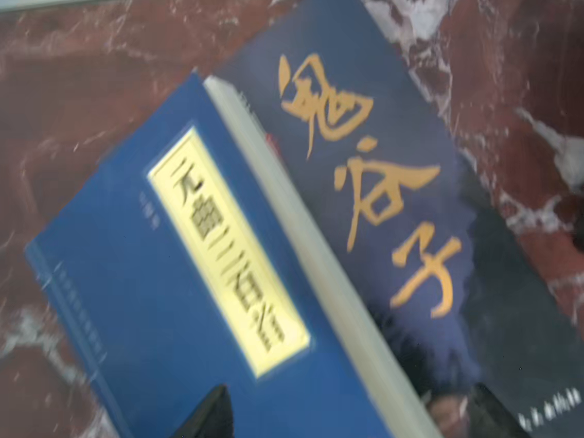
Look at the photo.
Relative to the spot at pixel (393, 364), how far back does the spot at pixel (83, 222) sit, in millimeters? Around 48mm.
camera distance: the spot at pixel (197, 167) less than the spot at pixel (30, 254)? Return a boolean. True
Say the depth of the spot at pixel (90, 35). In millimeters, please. Around 210mm.
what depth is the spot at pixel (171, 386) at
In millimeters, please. Around 160mm.
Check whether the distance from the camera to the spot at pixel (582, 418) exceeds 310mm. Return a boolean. False
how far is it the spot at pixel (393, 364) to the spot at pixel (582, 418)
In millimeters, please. Around 79mm.
